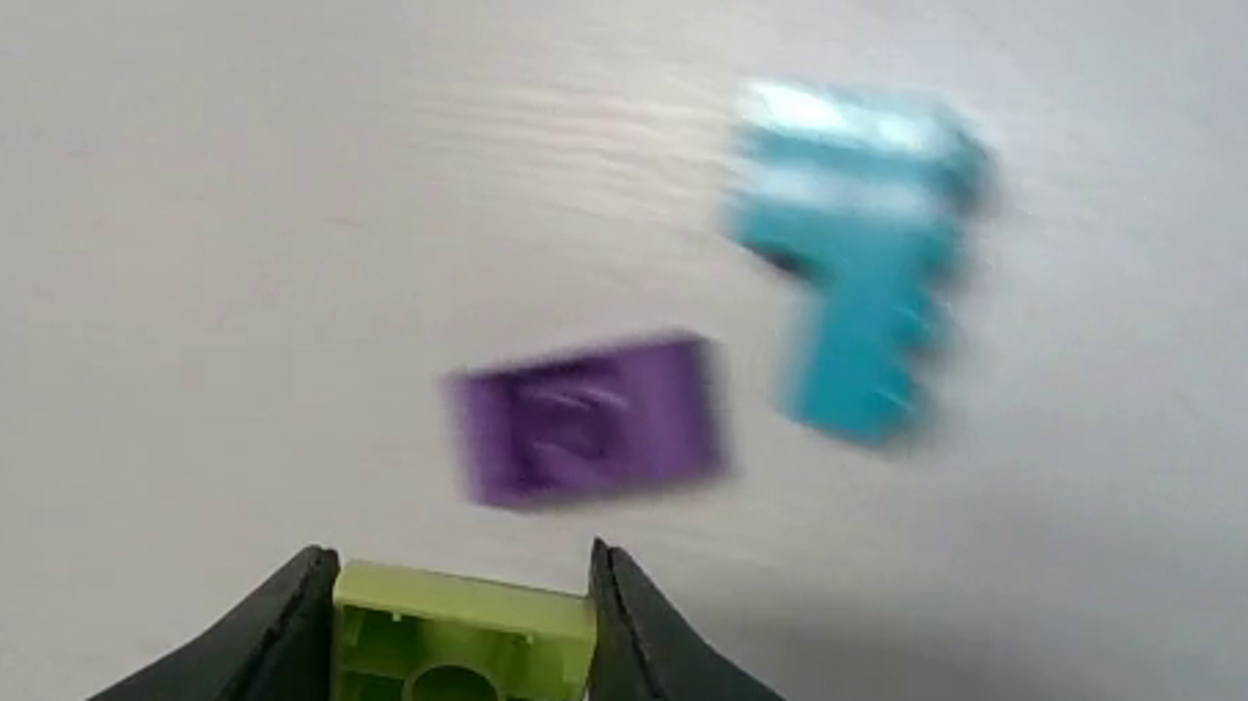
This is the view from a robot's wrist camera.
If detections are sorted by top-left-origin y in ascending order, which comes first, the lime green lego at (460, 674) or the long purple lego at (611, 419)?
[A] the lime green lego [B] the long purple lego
[B]
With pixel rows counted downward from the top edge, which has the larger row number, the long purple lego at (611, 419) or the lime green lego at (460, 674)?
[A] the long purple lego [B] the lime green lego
[B]
